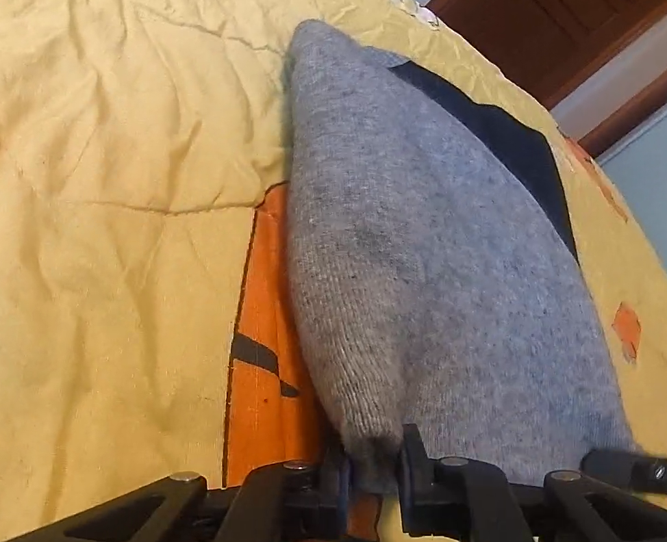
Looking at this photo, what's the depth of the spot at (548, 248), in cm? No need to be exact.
about 25 centimetres
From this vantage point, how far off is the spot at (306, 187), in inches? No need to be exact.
about 8 inches
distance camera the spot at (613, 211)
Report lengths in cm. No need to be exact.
about 68 centimetres
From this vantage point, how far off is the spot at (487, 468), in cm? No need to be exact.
about 10 centimetres
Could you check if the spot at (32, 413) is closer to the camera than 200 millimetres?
yes
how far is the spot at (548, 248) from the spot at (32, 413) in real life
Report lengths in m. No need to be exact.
about 0.24 metres
